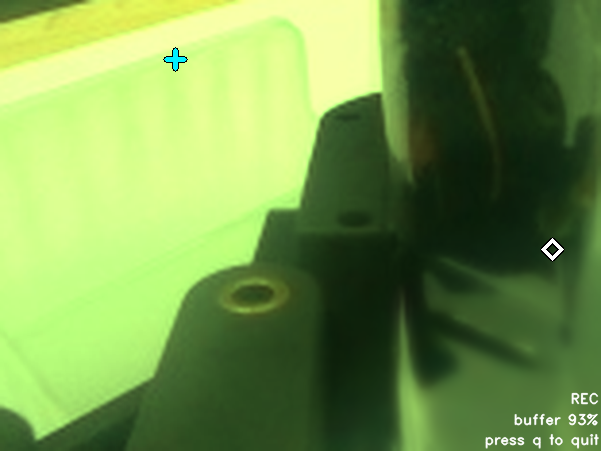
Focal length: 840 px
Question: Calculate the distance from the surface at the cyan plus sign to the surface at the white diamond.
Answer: 16.5 cm.

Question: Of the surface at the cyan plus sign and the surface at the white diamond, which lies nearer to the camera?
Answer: The surface at the white diamond.

